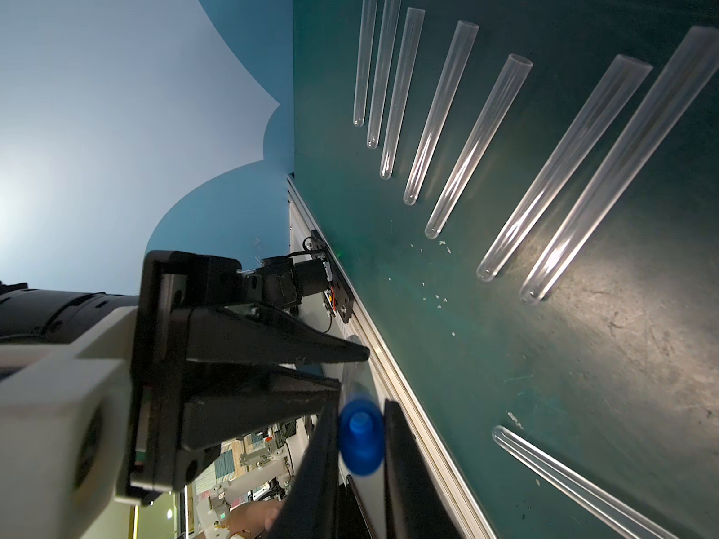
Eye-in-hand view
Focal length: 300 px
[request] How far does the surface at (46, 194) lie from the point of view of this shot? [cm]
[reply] The camera is 58.3 centimetres from the surface at (46, 194).
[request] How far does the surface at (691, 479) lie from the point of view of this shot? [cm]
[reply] The camera is 15.9 centimetres from the surface at (691, 479).
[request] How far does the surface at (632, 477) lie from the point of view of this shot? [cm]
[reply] The camera is 18.3 centimetres from the surface at (632, 477).
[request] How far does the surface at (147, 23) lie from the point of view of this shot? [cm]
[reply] The camera is 47.3 centimetres from the surface at (147, 23).
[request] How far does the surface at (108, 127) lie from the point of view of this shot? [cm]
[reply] The camera is 54.8 centimetres from the surface at (108, 127).
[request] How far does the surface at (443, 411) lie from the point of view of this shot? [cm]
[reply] The camera is 34.1 centimetres from the surface at (443, 411).
